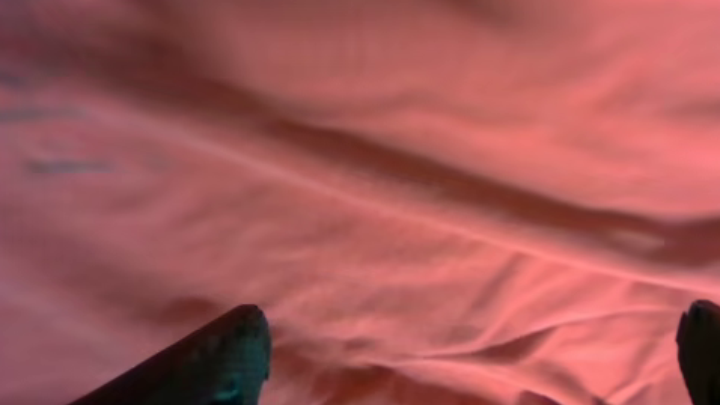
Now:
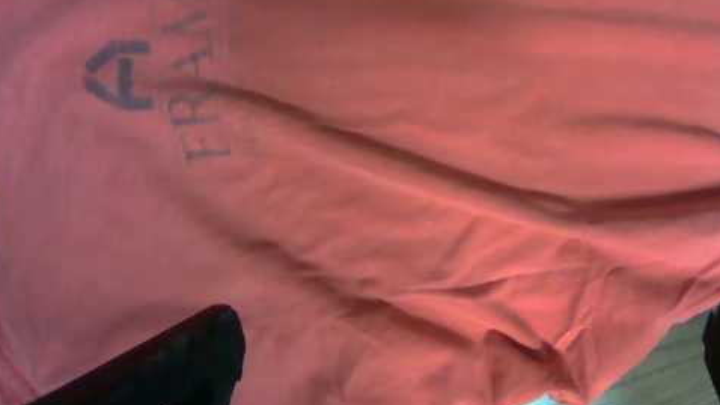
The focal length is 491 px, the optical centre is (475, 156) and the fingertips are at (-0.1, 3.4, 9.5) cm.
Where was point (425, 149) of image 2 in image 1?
[449, 154]
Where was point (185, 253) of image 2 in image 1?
[49, 328]
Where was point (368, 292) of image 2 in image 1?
[359, 358]
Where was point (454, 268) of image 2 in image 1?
[485, 322]
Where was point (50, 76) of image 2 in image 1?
out of view
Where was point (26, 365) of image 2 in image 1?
out of view
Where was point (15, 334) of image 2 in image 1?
out of view
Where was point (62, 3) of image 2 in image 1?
out of view
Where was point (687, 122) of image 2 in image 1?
out of view
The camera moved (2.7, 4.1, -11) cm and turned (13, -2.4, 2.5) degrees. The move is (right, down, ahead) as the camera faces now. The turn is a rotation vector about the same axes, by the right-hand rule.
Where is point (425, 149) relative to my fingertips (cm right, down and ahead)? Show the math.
Match in image 1: (449, 154)
Lens distortion: small
With the camera's turn undone = (449, 154) rotated by (-13, 2.4, -2.5) degrees = (472, 268)
Shift in y = 268 - 149 = 119 px
Pixels from centre = 268 - 156 = 112 px
Depth = (focal length * move down - pixels from centre * move ahead) / shift = (491 * 4.1 - 112 * (-11)) / 119 = (2013.1 - (-1232)) / 119 = 3245.1 / 119 = 27.3 cm
Right of the camera = (x - centre x) * depth / focal length = (425 - 475) * 27.3 / 491 = -2.8 cm
Down from the camera = (y - centre y) * depth / focal length = (149 - 156) * 27.3 / 491 = -0.4 cm
From the fingertips = (right, down, depth) - fingertips = (-2.8, -0.4, 27.3) - (-0.1, 3.4, 9.5) = (-2.7, -3.8, 17.8) cm
If I closed now, would that point be between the fingertips? no
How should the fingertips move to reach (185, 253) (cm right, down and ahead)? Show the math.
Match in image 1: (49, 328)
Lens distortion: small
With the camera's turn undone = (49, 328) rotated by (-13, 2.4, -2.5) degrees = (48, 478)
Shift in y = 478 - 253 = 225 px
Pixels from centre = 478 - 156 = 322 px
Depth = (focal length * move down - pixels from centre * move ahead) / shift = (491 * 4.1 - 322 * (-11)) / 225 = (2013.1 - (-3542)) / 225 = 5555.1 / 225 = 24.7 cm
Right of the camera: about -14.8 cm
Down from the camera: about 5.0 cm
From the fingertips = (right, down, depth) - fingertips = (-14.8, 5.0, 24.7) - (-0.1, 3.4, 9.5) = (-14.7, 1.6, 15.2) cm
If I closed now, would that point be between the fingertips? no
